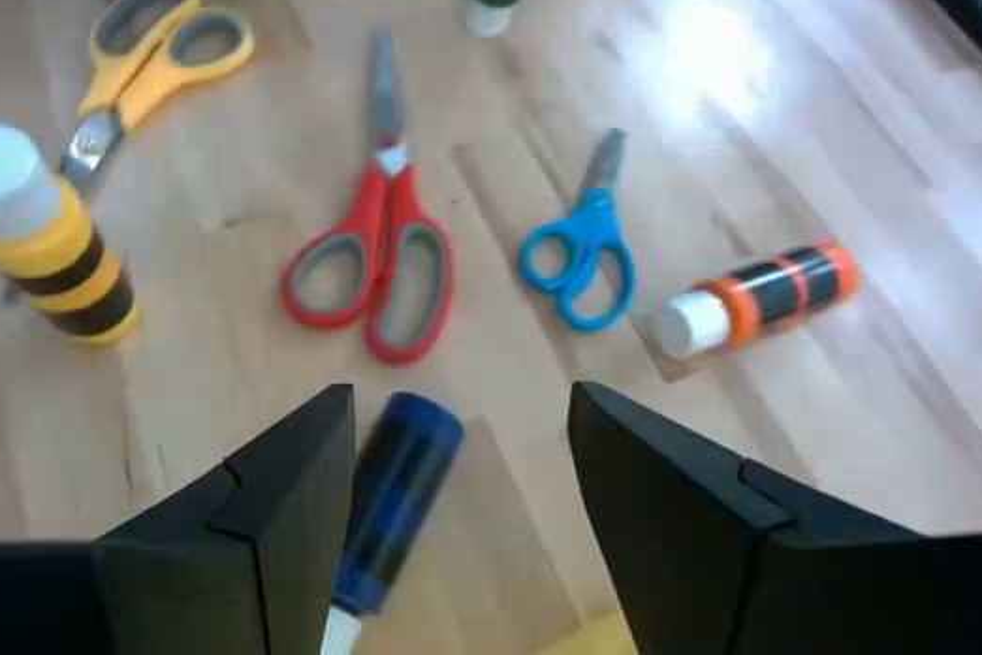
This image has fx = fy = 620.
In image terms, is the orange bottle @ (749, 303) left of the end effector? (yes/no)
No
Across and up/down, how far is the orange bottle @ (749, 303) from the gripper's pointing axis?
0.137 m right, 0.036 m down
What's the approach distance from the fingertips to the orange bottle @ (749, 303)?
0.160 m
